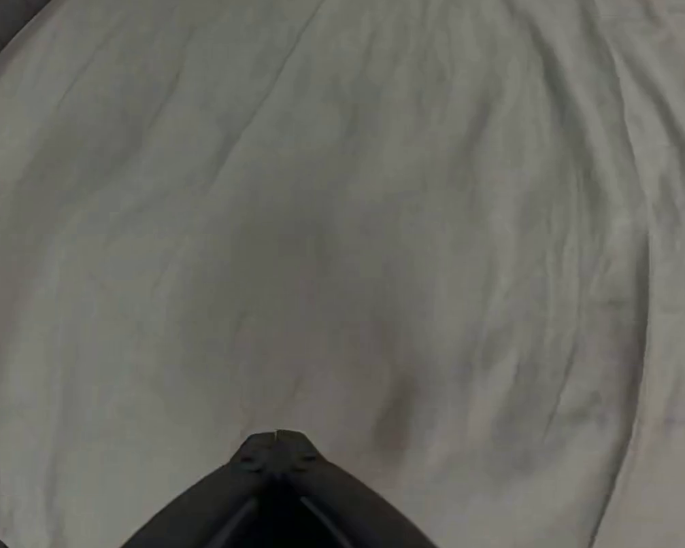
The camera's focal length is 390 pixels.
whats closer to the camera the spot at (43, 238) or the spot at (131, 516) The spot at (131, 516).
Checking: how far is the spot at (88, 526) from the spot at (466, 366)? 20.1 cm.
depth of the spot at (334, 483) 7.6 cm.
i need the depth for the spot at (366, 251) 17.9 cm.
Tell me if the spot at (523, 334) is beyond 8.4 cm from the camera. Yes.
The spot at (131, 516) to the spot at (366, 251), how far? 17.2 cm.
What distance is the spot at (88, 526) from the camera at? 14.1 cm.
